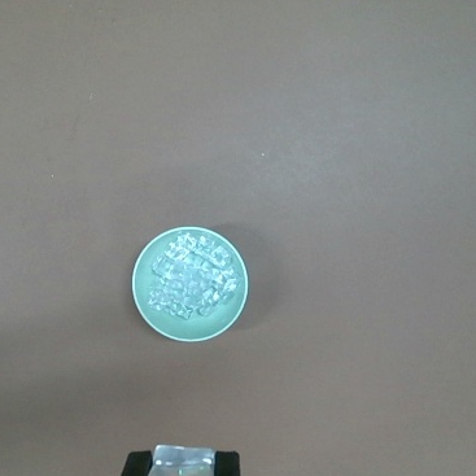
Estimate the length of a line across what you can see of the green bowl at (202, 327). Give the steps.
Actual size ≈ 13.5 cm
Edges: (132, 284), (247, 284)
Apparent size = 247 - 132 = 115 px
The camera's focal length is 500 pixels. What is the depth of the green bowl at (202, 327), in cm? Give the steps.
Distance = focal length × actual size / apparent size = 500 × 13.5 / 115 = 58.7 cm
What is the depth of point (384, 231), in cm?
61.4
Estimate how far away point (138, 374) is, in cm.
65.5
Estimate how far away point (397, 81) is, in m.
0.59
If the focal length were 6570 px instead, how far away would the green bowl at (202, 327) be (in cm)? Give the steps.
Distance = focal length × actual size / apparent size = 6570 × 13.5 / 115 = 771.3 cm
